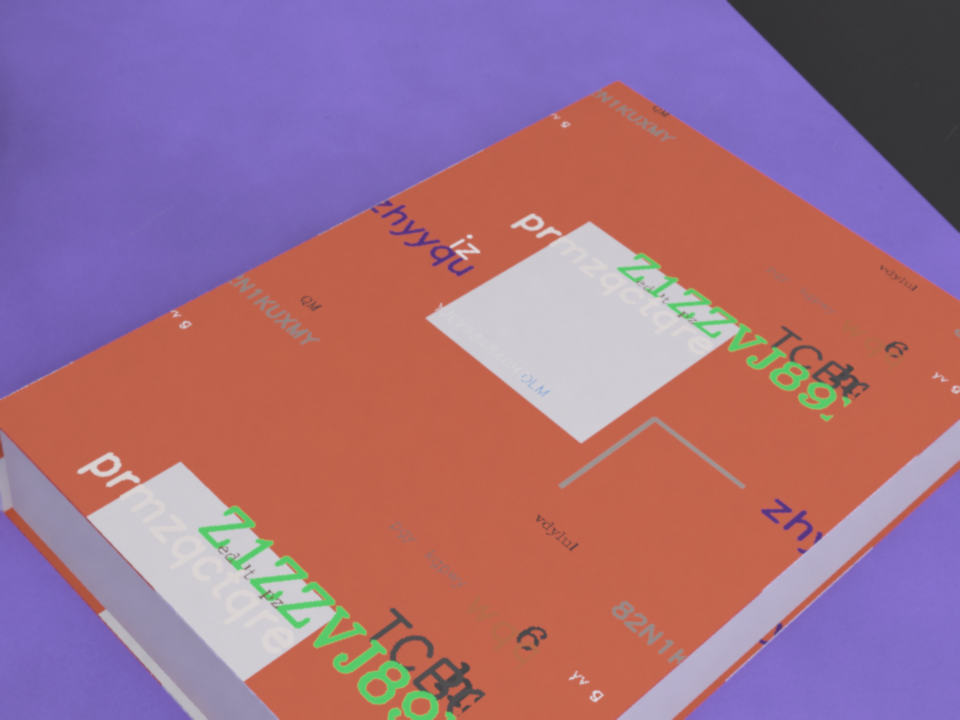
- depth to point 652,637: 28.6 cm
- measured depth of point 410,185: 42.9 cm
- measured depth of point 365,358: 33.0 cm
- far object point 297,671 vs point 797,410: point 797,410
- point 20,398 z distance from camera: 31.1 cm
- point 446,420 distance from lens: 32.0 cm
